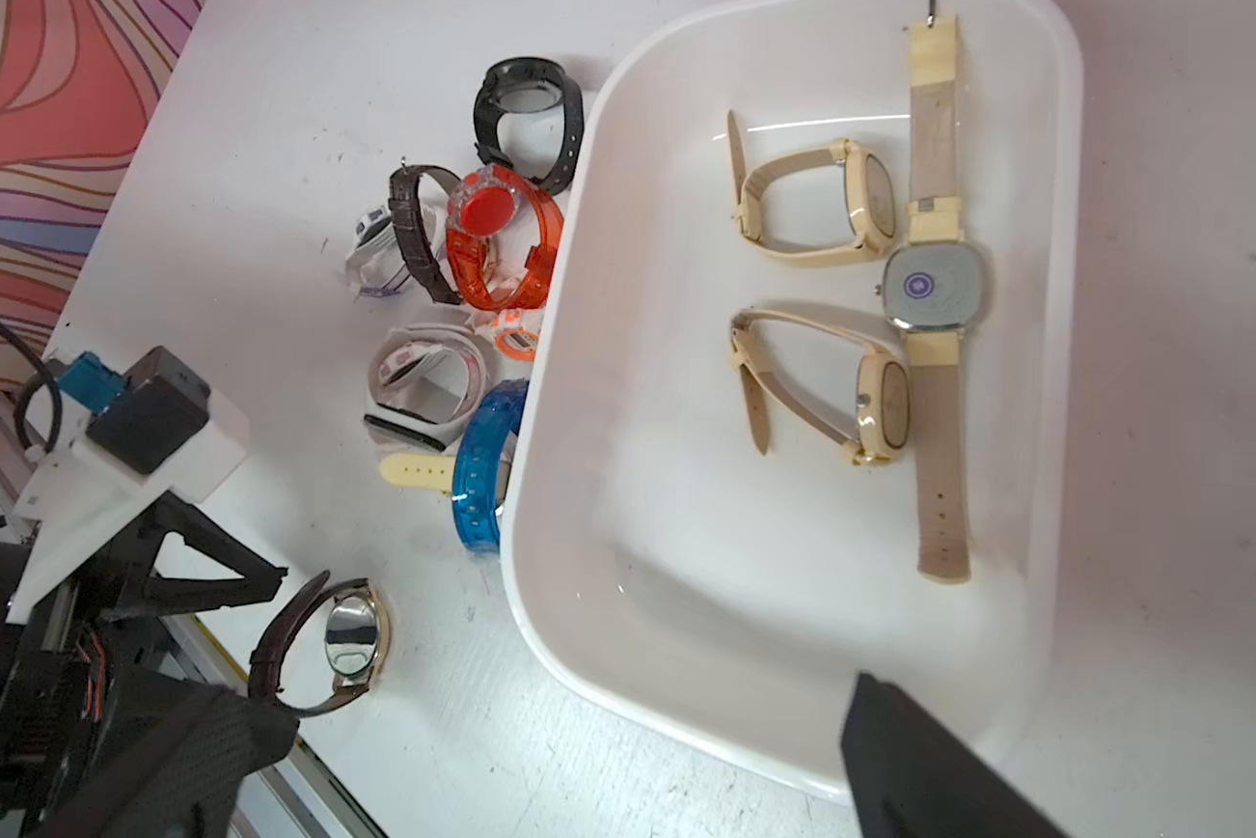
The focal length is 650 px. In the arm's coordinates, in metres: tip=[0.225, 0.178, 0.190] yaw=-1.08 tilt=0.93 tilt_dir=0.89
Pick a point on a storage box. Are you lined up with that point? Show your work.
Storage box: pixel (659, 574)
Spot straight below the gripper: (777, 662)
Gap right in the picture: about -0.045 m
Gap up in the picture: about 0.030 m
Picture right, in the arm's axes = (cos(yaw), sin(yaw)) = (cos(-1.08), sin(-1.08)) = (0.471, -0.882)
Picture up, in the arm's axes = (-sin(yaw), cos(yaw)) = (0.882, 0.471)
Move = gap right * picture right + gap up * picture up = -0.045 * (0.471, -0.882) + 0.030 * (0.882, 0.471) = (0.005, 0.054) m
New position = tip + move = (0.225, 0.178) + (0.005, 0.054) = (0.230, 0.232) m
Length of the move = sqrt(0.005^2 + 0.054^2) = 0.054 m
Lined up (within 0.02 m)? 0.054 >= 0.02, so no
